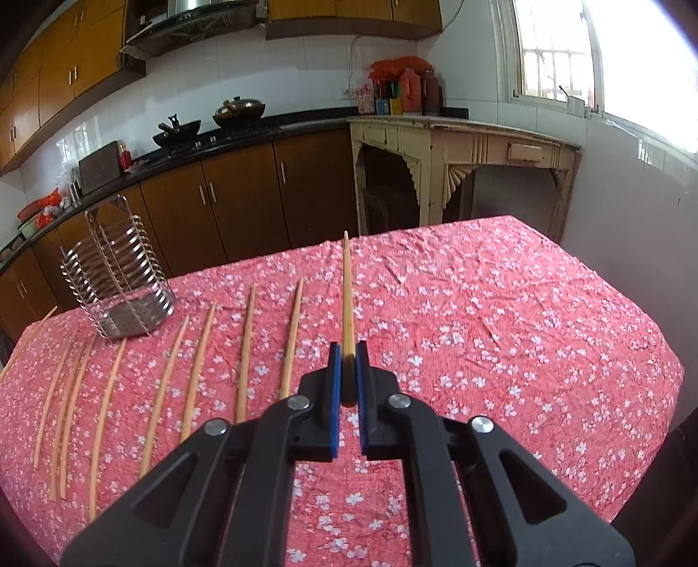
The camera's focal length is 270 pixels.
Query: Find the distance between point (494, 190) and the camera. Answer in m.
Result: Approximately 1.290 m.
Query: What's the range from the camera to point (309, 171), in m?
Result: I'd say 1.253 m.
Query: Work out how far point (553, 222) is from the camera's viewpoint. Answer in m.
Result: 0.879 m or so.
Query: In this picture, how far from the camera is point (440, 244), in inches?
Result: 15.5 in from the camera.
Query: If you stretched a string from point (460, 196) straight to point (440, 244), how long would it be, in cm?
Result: Around 115.1 cm, point to point.
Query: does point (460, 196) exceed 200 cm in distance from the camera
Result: no
